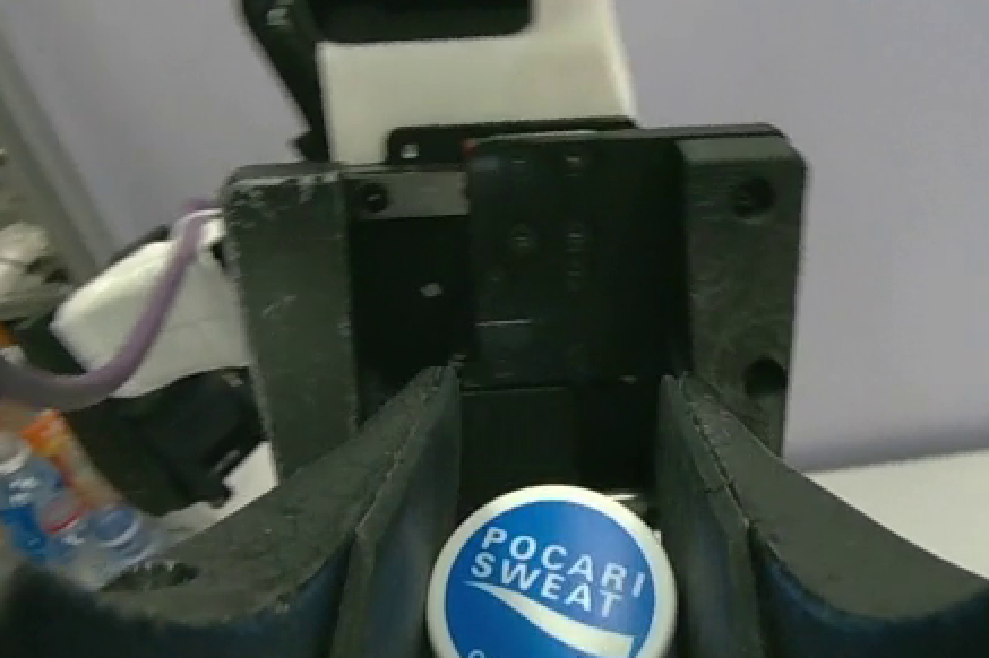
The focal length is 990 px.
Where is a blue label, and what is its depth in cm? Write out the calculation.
Pixel: (553, 582)
Edges: (444, 601), (655, 601)
Size in the image = 655 - 444 = 211 px
Actual size: about 2.4 cm
Depth = focal length * actual size / size in the image = 990 * 2.4 / 211 = 11.3 cm
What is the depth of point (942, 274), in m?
0.740
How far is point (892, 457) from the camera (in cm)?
84.9
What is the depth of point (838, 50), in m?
0.635
